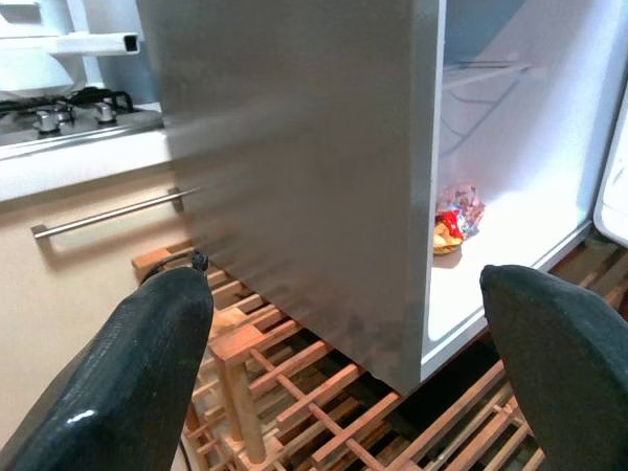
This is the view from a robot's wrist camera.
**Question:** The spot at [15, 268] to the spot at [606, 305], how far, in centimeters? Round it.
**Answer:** roughly 61 centimeters

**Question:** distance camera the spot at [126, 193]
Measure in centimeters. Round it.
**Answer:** About 58 centimeters.

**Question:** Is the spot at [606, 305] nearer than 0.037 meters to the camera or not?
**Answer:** nope

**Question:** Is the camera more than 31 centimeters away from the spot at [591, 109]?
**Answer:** yep

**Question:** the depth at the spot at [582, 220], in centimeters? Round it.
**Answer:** About 55 centimeters from the camera.

